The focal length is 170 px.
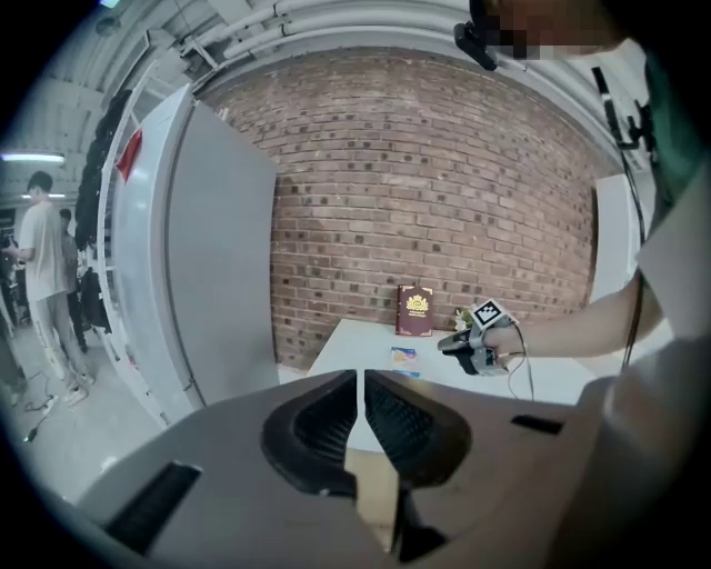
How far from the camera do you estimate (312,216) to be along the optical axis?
2.533ft

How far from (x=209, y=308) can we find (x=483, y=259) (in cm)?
116.3

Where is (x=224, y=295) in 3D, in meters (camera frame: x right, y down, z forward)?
(-0.467, 0.036, 0.501)

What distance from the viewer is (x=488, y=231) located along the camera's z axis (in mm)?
686

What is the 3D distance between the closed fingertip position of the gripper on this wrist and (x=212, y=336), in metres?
0.610

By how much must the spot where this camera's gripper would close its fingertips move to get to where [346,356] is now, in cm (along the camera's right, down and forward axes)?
(-4.6, 19.4, 44.1)

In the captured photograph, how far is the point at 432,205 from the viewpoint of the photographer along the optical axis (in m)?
0.699

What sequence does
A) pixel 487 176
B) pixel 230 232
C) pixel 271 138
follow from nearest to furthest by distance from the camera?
pixel 230 232
pixel 487 176
pixel 271 138

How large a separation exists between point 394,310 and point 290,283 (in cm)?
55.8

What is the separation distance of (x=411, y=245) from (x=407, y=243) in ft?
0.071

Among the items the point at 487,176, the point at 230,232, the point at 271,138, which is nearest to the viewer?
the point at 230,232

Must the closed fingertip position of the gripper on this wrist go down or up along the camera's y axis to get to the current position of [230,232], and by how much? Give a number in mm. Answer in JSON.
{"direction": "up", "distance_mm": 238}

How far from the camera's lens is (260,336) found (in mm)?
730

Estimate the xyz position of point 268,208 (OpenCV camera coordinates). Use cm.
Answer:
(-41.3, -35.6, 68.4)

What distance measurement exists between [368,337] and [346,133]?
0.991 m

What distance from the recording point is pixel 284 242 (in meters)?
0.812

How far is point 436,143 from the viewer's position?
2.075 feet

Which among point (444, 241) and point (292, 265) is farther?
point (292, 265)

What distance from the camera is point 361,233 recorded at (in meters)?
0.763

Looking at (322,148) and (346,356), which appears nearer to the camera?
(346,356)

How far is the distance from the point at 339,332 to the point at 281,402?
2.193ft

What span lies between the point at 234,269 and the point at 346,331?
0.517 meters

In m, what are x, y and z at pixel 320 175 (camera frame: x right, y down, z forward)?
(-0.181, -0.543, 0.729)

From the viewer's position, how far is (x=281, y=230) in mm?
803

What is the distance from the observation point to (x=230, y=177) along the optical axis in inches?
16.99

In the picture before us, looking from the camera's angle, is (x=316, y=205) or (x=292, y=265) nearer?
(x=316, y=205)

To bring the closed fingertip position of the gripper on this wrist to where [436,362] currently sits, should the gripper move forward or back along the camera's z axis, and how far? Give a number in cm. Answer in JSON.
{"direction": "forward", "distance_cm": 43.1}
